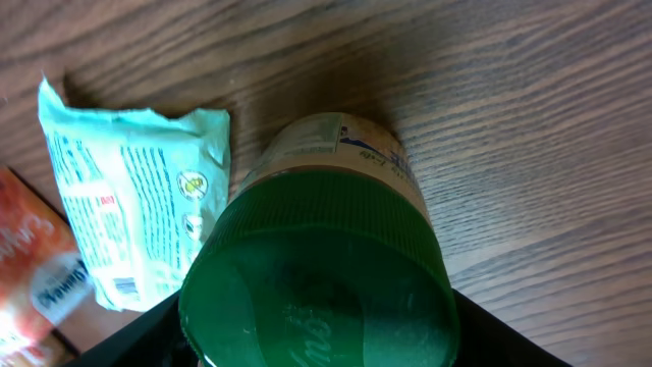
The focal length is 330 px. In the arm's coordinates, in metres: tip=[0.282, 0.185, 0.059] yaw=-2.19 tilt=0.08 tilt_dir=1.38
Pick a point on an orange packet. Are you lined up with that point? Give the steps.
Orange packet: at (46, 284)
Going straight down, the gripper lands at: (322, 303)
Error right in the picture ~ -0.135 m
Error up in the picture ~ -0.041 m, ignoring height (the point only appears above the landing spot because of the viewpoint)
Picture right, in the arm's axes = (cos(yaw), sin(yaw)) = (cos(-2.19), sin(-2.19)) = (-0.580, -0.814)
Picture up, in the arm's axes = (-sin(yaw), cos(yaw)) = (0.814, -0.580)
Move = error right * picture right + error up * picture up = -0.135 * (-0.580, -0.814) + (-0.041) * (0.814, -0.580) = (0.045, 0.134) m
New position = tip + move = (0.282, 0.185) + (0.045, 0.134) = (0.327, 0.319) m
Length of the move = sqrt(0.045**2 + 0.134**2) = 0.141 m
Lined up (within 0.02 m)? 0.141 >= 0.02, so no
